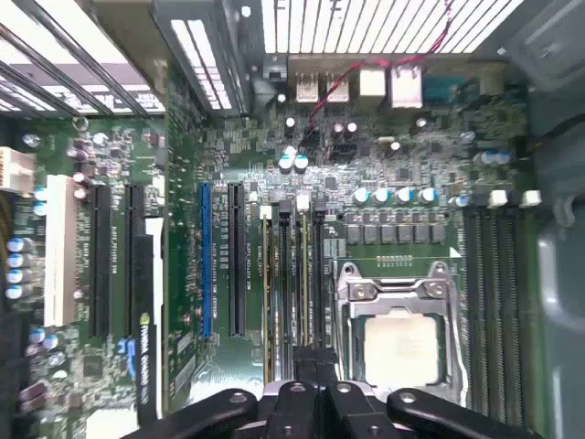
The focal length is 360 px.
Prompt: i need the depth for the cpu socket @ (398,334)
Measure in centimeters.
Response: Close to 21.8 cm.

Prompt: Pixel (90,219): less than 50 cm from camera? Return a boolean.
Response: True

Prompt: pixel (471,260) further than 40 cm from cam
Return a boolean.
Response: False

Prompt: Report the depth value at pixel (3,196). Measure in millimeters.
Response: It's about 206 mm away.

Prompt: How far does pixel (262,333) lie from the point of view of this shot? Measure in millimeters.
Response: Its depth is about 218 mm.

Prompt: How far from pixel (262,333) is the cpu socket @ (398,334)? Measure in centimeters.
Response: The distance is about 8.2 cm.

